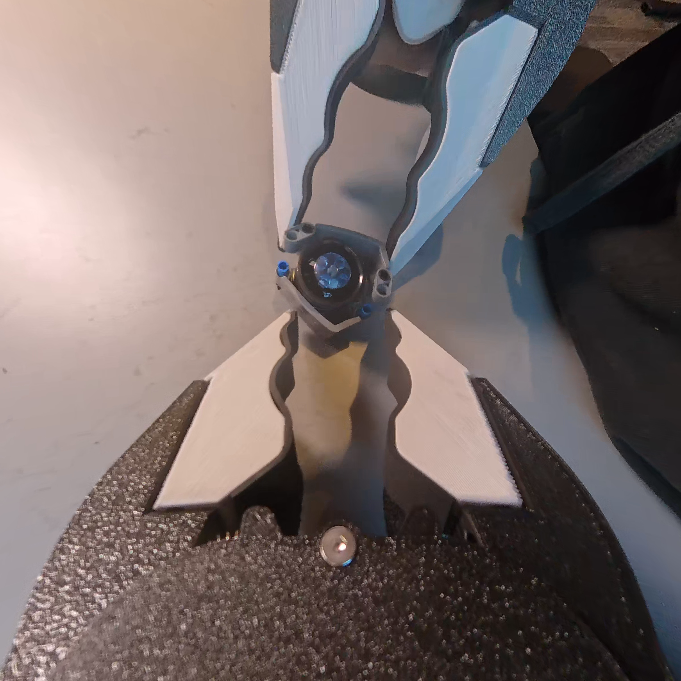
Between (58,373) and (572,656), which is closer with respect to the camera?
(572,656)

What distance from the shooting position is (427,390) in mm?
90

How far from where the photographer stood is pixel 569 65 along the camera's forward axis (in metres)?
0.271

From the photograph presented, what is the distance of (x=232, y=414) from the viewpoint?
0.270 ft

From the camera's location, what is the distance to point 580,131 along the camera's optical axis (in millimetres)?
185

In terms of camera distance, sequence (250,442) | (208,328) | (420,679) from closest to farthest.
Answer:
(420,679)
(250,442)
(208,328)

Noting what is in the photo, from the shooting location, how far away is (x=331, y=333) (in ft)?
0.469

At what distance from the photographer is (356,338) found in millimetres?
164

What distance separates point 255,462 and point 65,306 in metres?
0.146

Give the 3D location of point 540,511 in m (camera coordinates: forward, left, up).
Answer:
(0.059, -0.039, -0.033)

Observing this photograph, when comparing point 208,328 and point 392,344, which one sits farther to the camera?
point 208,328

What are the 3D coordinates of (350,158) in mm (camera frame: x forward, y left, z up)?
(199, -7, 113)

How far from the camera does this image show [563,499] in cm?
6.2

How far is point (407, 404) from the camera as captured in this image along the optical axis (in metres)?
0.085

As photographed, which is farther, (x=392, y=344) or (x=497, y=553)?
(x=392, y=344)

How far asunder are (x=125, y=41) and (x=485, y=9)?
222 mm

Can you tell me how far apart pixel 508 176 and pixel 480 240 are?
0.189 ft

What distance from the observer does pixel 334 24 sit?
0.104m

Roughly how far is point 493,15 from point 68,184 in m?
0.207

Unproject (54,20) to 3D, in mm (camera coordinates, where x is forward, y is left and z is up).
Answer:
(206, 178, 199)

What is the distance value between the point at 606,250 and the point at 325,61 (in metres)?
0.150

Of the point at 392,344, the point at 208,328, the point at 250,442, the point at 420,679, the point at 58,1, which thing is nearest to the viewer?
the point at 420,679

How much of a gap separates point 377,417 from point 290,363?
0.218 feet
